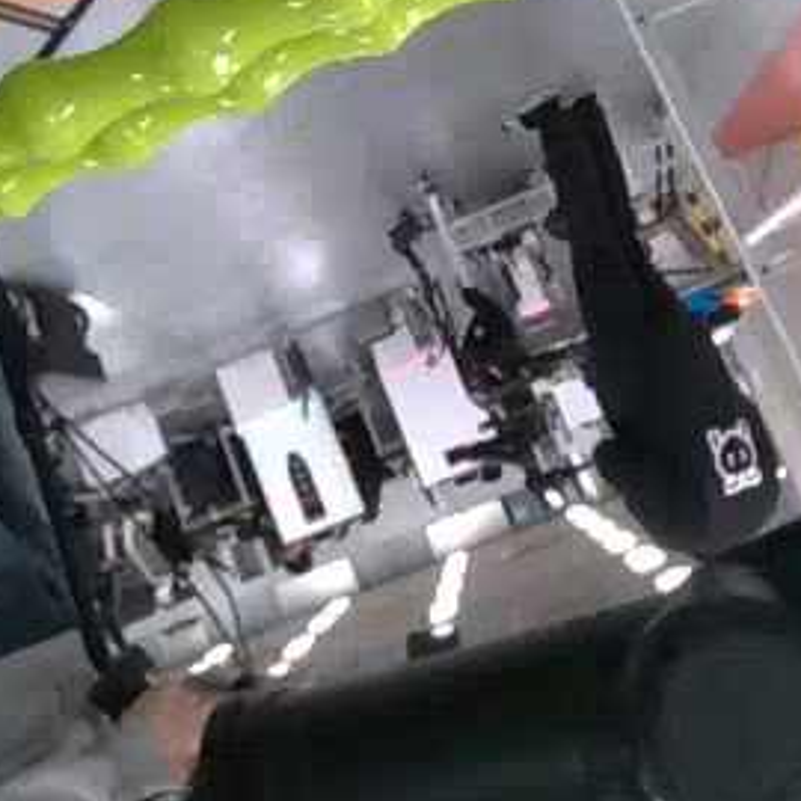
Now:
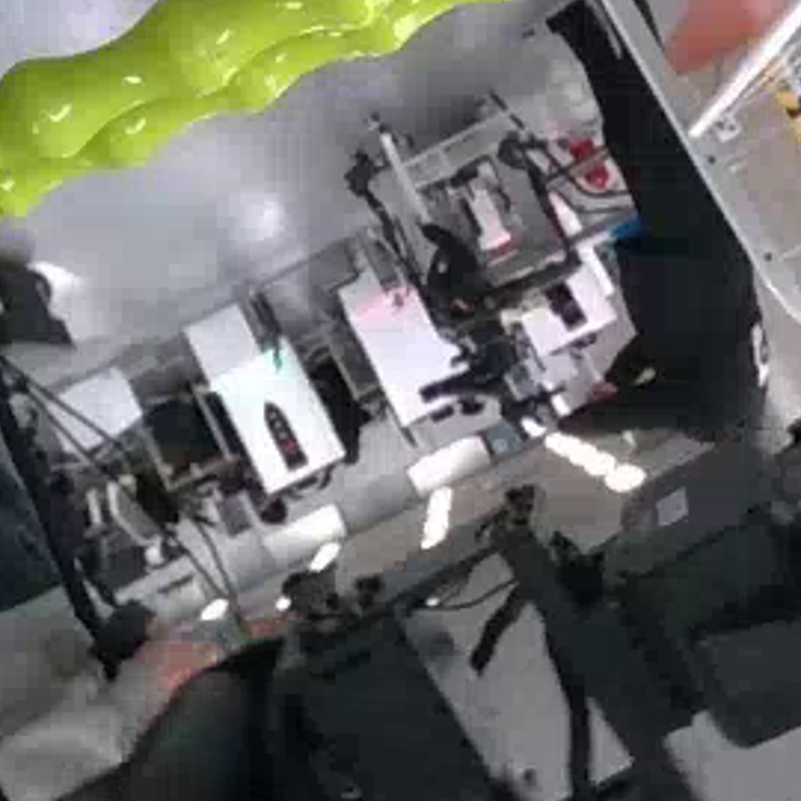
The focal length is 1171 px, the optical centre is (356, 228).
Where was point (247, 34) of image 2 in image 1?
moved
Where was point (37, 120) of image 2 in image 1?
moved
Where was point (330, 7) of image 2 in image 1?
moved
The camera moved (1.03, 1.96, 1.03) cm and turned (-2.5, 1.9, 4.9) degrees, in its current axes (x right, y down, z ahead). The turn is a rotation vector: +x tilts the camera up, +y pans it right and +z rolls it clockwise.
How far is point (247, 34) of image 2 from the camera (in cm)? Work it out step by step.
Same point in image 1: it moved, so can't triangulate
Depth ≈ 14.2 cm
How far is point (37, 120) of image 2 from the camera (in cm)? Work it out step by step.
Same point in image 1: it moved, so can't triangulate
Depth ≈ 14.5 cm
